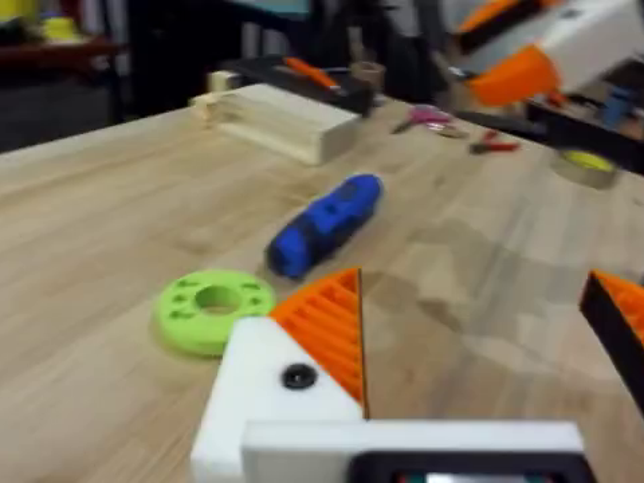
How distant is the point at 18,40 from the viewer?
4.476 feet

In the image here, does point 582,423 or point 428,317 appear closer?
point 582,423

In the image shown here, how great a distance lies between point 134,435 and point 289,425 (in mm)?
251

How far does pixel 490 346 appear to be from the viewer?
1.354 ft

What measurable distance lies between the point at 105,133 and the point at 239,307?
0.413 metres

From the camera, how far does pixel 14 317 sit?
37.7 centimetres

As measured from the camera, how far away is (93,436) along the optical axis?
0.989 feet

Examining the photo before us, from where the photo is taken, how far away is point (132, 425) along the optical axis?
31.0 cm

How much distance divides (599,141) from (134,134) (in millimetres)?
1669

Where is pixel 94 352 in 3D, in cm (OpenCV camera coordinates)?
(-16.0, 7.8, 35.7)

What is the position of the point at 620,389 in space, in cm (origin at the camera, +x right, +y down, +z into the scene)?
(24.8, 12.3, 38.7)

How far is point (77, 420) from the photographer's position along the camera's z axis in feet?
1.016

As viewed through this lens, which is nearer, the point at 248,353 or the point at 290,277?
the point at 248,353

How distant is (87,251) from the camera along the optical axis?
455 mm

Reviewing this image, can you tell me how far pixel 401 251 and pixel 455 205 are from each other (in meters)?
0.156

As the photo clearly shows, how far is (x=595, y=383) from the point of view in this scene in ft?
1.280

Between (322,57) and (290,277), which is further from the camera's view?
(322,57)

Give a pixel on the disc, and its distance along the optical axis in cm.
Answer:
(212, 307), 40.6 cm
